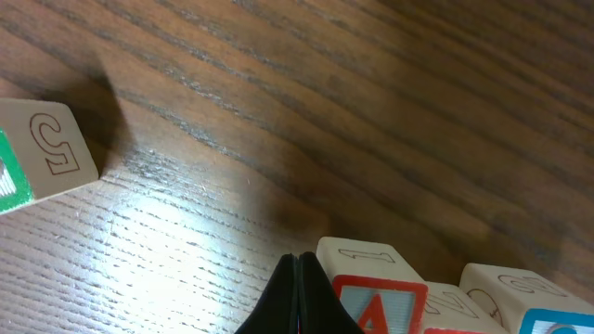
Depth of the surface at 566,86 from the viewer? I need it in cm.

Close to 11.4 centimetres.

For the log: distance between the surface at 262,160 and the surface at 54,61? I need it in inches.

About 3.1 inches apart.

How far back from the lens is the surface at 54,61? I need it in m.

0.103 metres, roughly.

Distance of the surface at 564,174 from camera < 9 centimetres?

No

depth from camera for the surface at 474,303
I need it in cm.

Maybe 10.7 centimetres.

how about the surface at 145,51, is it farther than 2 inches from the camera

Yes

